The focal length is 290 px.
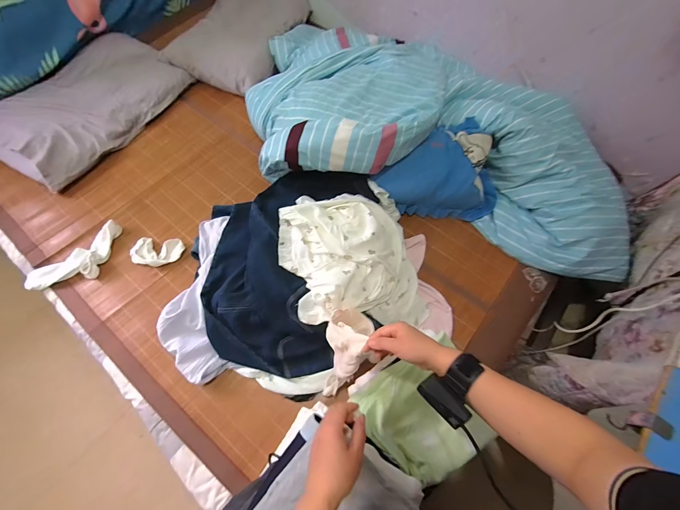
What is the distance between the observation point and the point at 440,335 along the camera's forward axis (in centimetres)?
73.2

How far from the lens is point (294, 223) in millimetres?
782

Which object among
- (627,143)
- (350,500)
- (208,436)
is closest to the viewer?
(350,500)

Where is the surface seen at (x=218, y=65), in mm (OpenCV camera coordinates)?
(-479, -745, 1156)

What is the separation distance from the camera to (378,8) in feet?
3.982

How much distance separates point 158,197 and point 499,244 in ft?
3.785

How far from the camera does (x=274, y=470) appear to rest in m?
0.507

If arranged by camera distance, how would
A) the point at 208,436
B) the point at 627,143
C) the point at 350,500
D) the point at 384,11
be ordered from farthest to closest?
1. the point at 384,11
2. the point at 627,143
3. the point at 208,436
4. the point at 350,500

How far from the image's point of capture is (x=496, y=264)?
36.42 inches

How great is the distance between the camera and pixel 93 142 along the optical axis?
103.8 cm

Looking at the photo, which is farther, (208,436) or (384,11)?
(384,11)

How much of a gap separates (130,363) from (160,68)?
3.633 ft

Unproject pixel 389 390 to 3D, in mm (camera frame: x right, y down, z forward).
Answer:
(110, 302, 658)

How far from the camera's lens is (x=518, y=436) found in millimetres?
356

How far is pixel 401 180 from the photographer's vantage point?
912mm

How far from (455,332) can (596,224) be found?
0.527 m

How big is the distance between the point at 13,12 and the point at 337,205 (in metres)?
1.320

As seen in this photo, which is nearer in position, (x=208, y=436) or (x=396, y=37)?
(x=208, y=436)

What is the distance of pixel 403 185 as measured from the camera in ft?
3.026

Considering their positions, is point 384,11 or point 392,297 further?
point 384,11

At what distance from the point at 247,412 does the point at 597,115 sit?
4.922 feet

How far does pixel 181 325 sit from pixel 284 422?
0.367 m

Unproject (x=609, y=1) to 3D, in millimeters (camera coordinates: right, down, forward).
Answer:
(758, -714, 828)
